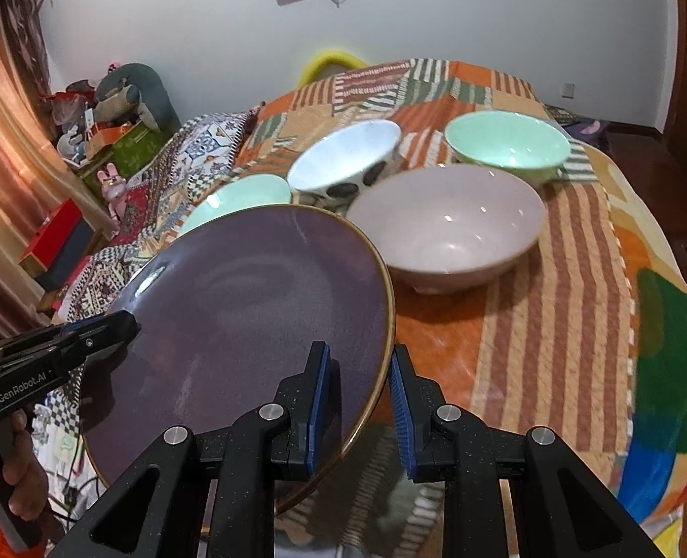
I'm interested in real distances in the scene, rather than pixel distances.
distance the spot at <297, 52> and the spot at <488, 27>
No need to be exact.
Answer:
~37 inches
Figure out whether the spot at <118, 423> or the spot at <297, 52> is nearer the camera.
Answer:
The spot at <118, 423>
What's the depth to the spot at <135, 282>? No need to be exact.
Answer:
~7 inches
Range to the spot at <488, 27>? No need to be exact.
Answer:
~39 inches
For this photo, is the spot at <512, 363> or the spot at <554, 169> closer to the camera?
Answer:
The spot at <512, 363>
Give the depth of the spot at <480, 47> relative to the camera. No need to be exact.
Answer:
~43 inches
